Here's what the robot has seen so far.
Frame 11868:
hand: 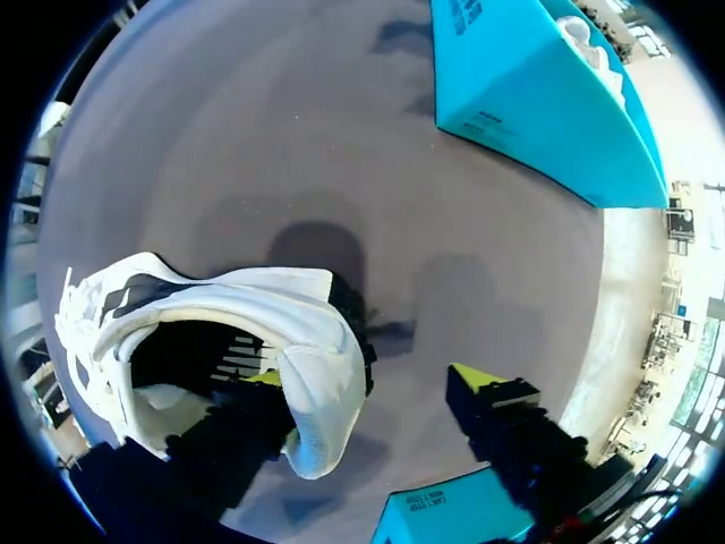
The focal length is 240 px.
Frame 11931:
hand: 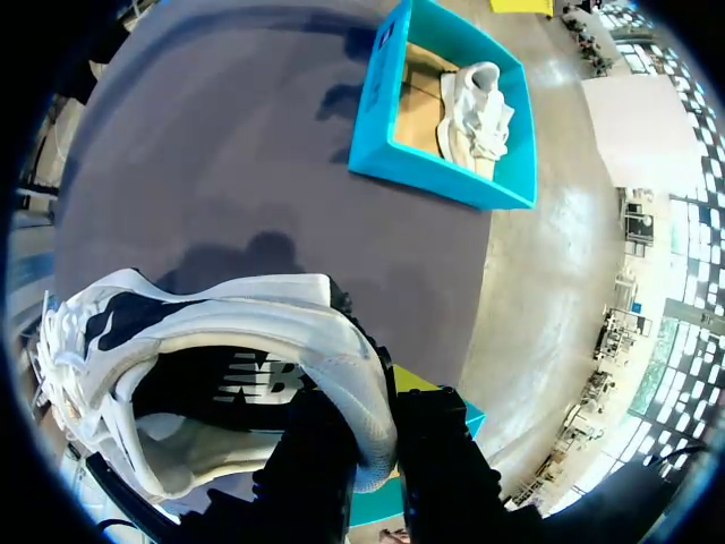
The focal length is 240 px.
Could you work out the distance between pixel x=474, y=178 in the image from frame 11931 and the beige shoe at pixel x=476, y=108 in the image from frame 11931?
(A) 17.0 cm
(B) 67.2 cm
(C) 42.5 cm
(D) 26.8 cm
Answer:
A
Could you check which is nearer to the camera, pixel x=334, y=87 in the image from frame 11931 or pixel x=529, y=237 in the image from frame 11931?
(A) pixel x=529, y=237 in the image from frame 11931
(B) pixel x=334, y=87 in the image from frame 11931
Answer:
B
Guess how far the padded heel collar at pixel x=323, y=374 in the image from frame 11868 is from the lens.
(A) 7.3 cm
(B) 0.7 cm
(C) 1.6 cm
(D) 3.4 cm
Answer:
A
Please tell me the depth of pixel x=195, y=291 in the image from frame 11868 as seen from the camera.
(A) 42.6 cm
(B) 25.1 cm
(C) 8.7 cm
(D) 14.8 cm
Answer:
C
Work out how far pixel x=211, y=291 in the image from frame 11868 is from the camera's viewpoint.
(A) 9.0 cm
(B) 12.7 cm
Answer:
A
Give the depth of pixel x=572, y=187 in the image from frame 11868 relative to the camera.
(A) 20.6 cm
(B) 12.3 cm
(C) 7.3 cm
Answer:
A
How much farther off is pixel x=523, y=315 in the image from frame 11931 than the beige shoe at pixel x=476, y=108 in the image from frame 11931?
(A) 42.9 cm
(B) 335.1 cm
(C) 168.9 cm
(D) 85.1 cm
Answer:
C
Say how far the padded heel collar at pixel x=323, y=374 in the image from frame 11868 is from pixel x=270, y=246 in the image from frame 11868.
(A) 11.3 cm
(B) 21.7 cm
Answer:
A
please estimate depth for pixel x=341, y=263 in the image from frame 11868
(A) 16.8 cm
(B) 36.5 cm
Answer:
A
